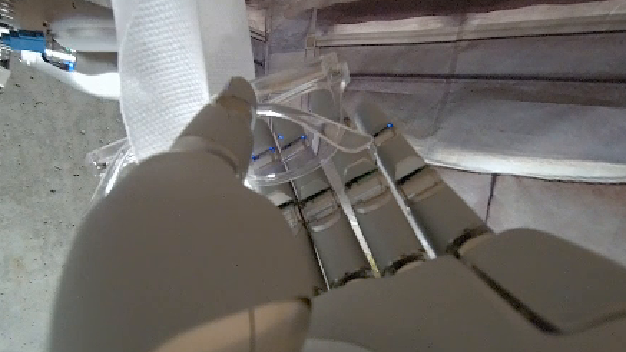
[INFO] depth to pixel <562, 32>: 0.415 metres
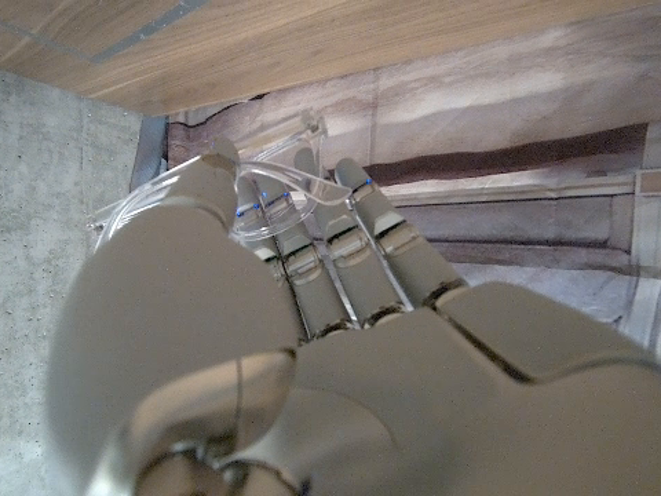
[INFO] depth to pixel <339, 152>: 0.560 metres
